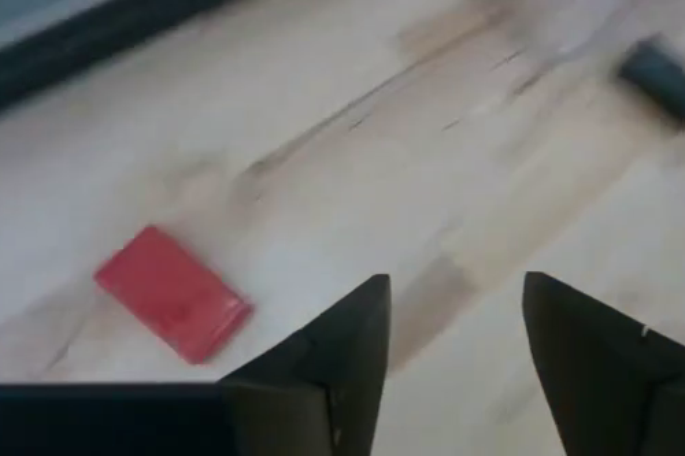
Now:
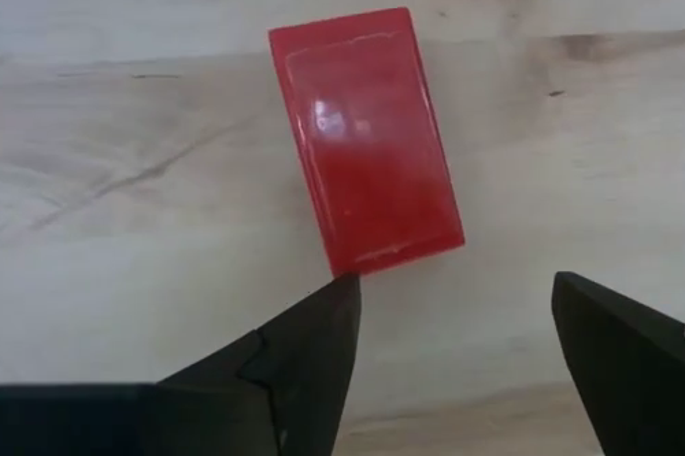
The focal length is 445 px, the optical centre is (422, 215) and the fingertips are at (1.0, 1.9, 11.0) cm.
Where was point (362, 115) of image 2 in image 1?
[156, 277]
